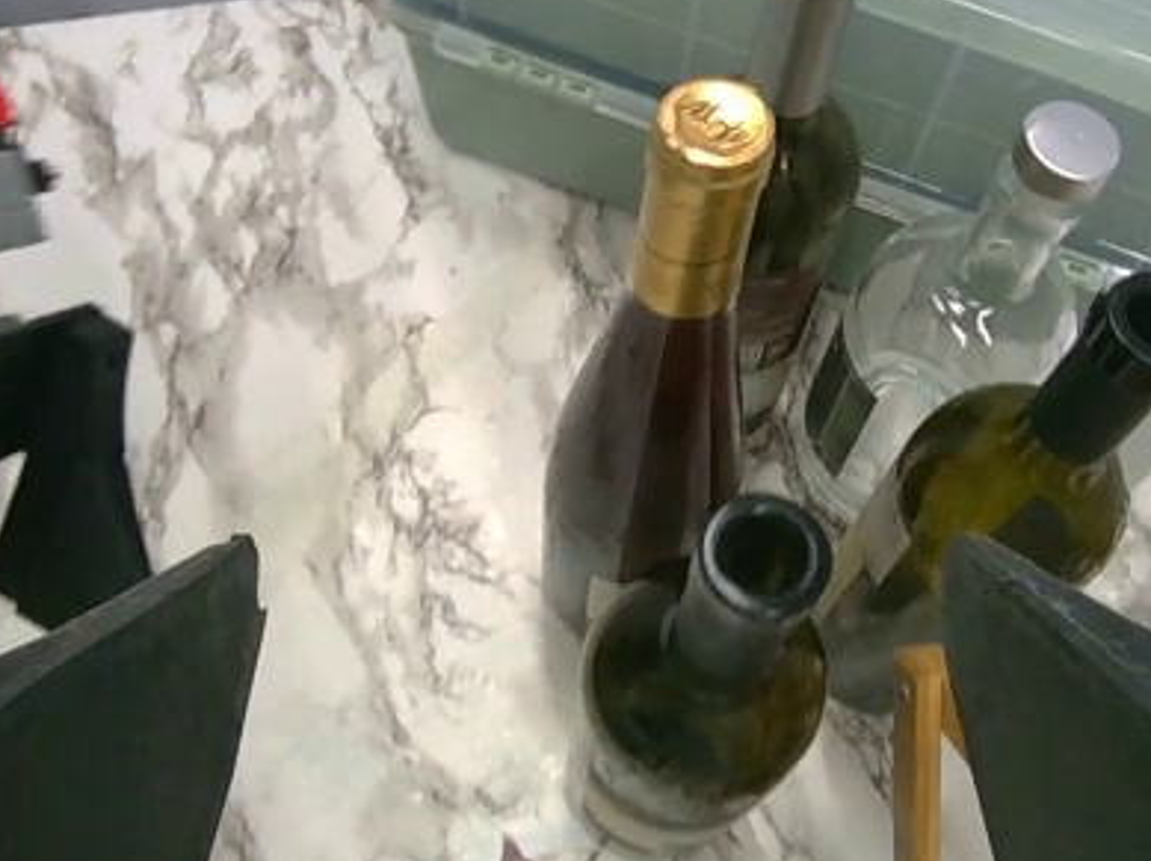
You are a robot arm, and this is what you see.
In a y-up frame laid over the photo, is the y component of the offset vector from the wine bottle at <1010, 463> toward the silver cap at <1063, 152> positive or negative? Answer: positive
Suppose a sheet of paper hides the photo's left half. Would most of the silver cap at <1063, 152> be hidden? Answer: no
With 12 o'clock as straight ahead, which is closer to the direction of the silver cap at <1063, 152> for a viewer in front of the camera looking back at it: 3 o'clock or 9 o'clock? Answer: 9 o'clock
